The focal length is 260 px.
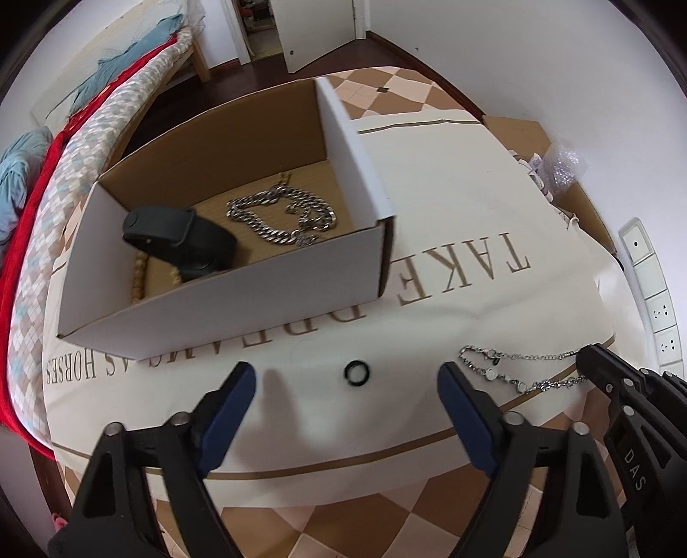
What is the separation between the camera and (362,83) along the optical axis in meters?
0.229

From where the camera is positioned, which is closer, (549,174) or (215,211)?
(215,211)

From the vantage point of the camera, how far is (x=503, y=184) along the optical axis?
0.552ft

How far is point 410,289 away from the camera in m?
0.144

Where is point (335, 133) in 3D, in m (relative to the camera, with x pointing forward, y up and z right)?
(0.115, 0.079, -0.005)

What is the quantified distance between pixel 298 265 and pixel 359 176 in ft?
0.131

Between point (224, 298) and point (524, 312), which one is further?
point (524, 312)

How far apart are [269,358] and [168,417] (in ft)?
0.279

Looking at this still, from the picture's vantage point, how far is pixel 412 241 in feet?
0.508

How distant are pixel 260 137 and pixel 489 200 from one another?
167 mm

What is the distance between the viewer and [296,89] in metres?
0.123

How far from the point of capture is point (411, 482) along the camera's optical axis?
4.27 inches

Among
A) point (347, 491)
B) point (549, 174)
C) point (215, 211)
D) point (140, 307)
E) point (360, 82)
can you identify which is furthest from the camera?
point (549, 174)

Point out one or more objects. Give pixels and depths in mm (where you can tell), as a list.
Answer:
- cream printed cloth [451,206]: 162 mm
- small black ring [357,371]
- open white cardboard box [223,313]: 106 mm

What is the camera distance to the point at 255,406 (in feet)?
0.420

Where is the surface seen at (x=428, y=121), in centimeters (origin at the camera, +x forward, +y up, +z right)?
(19.7, 15.7, 7.6)

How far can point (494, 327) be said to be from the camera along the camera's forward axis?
133 millimetres

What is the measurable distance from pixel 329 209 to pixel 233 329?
9.3cm
